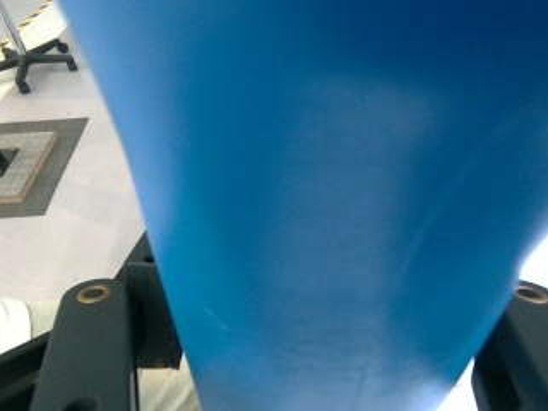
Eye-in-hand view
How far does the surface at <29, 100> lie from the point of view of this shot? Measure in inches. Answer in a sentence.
I'd say 85.8 in.

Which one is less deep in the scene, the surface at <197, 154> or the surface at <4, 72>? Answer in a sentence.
I'd say the surface at <197, 154>.

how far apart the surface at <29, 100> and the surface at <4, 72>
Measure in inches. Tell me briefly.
24.9 in

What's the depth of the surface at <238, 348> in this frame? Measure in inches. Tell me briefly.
2.5 in from the camera.

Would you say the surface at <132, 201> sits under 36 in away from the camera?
No.

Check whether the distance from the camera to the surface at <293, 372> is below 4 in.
Yes.

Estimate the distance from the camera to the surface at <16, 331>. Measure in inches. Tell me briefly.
About 14.7 in.

